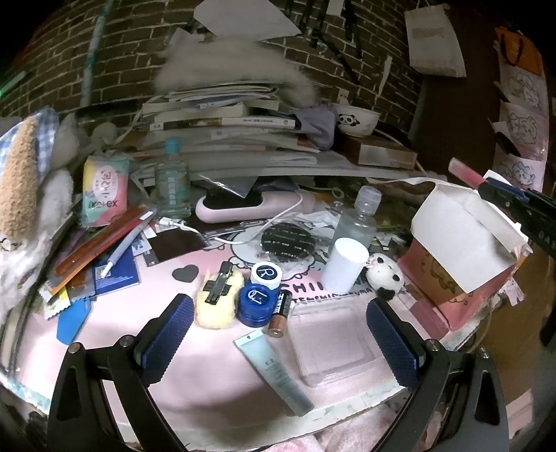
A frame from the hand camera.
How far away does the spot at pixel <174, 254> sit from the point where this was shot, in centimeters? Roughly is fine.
23 centimeters
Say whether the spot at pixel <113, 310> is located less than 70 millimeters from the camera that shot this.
no
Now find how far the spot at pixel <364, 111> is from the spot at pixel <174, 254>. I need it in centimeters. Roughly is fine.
41 centimeters
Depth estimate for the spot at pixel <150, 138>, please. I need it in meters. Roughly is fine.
0.29 meters
